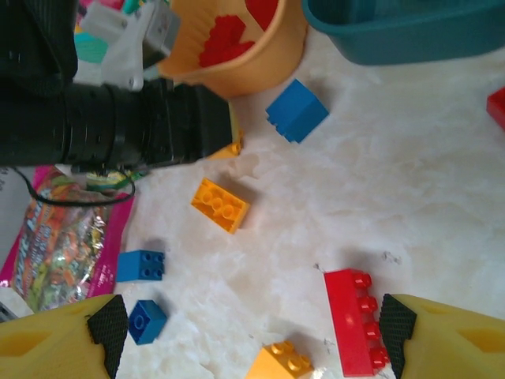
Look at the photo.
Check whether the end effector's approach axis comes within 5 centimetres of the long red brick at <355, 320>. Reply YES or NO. NO
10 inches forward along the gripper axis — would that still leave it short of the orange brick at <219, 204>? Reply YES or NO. NO
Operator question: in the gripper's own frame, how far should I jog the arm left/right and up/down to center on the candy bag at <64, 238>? The sideways and vertical offset from the gripper's axis to the candy bag at <64, 238> is 9.5 inches to the left and 6.0 inches down.
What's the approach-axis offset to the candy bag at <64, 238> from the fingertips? About 10.4 inches, forward only.
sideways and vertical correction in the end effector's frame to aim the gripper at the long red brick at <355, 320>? The gripper should go 2.5 inches to the right and 3.3 inches down.
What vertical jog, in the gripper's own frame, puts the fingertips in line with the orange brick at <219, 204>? In gripper coordinates, the vertical correction needed to align with the orange brick at <219, 204> is 2.8 inches down.
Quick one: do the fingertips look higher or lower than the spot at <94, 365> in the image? The fingertips are higher in the image.
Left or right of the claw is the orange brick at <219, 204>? Confirmed: left.
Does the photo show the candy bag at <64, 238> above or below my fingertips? The candy bag at <64, 238> appears above the fingertips in the photo.
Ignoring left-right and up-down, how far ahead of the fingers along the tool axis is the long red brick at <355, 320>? Roughly 2.8 inches.
